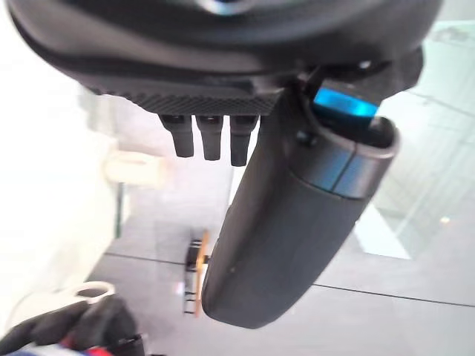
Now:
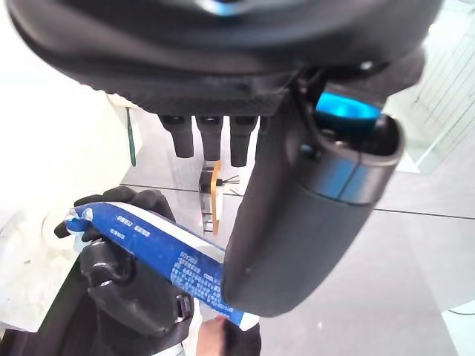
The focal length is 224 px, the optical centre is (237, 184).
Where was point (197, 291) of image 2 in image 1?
out of view
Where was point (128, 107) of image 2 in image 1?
moved
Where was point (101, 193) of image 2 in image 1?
moved
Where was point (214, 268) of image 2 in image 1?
moved
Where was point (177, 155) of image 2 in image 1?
moved
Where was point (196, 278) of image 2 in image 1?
out of view
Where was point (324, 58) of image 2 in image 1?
on the gripper
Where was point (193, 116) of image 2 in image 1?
on the gripper
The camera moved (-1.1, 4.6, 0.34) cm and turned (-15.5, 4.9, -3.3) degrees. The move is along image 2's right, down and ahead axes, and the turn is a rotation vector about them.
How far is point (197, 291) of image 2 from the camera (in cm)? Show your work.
Match in image 1: out of view, so can't triangulate
Depth by eye: about 8.0 cm
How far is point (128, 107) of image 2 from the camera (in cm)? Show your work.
Match in image 1: it moved, so can't triangulate
Depth by eye: about 5.2 cm
